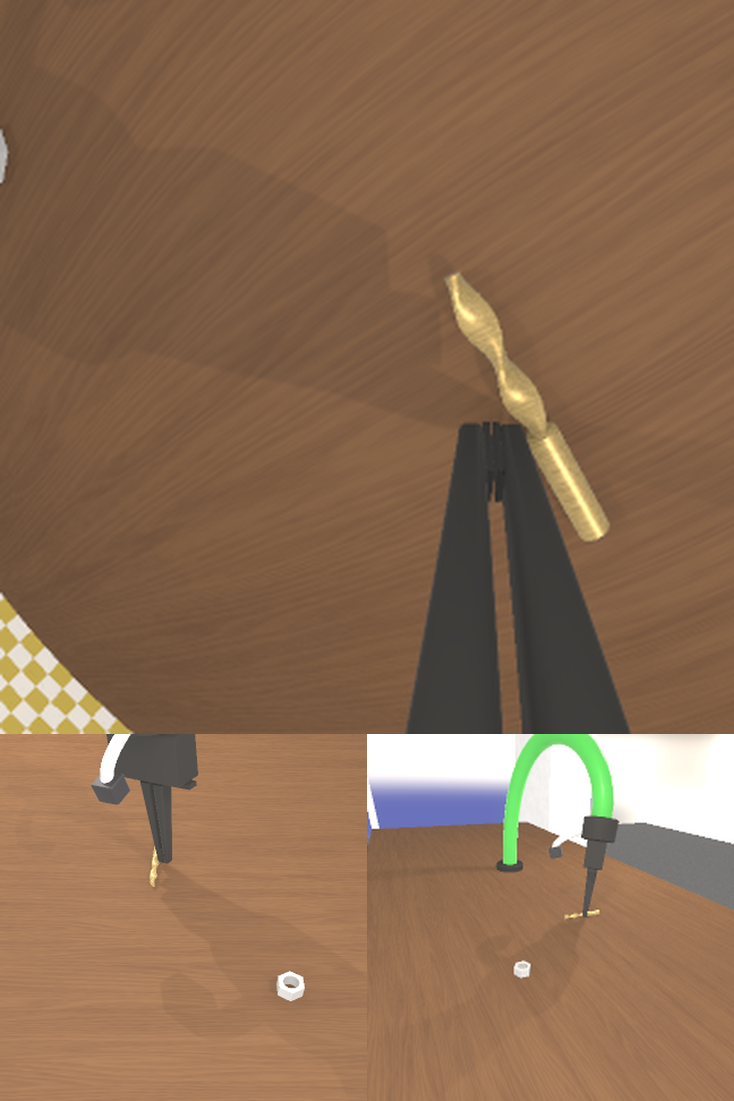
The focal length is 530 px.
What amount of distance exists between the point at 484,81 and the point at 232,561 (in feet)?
0.666

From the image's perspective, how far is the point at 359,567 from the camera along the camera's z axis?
0.186 metres

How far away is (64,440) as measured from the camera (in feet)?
0.761

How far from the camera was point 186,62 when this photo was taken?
139mm

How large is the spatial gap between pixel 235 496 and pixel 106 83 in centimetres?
15.8

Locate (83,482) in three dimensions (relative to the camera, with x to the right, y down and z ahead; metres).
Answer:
(-0.144, 0.060, 0.238)

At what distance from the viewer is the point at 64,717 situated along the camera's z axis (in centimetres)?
46.0

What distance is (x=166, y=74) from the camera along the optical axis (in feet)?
0.469

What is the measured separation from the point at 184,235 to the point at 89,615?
11.72 inches

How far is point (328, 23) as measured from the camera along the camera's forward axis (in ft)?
0.394

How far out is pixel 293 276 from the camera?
0.151m

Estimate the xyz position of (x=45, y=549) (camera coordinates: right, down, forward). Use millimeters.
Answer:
(-218, 125, 296)

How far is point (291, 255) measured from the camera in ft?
0.488

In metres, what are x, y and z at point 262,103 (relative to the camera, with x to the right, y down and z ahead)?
(-0.032, -0.073, 0.135)

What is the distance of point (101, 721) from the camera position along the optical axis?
1.613ft
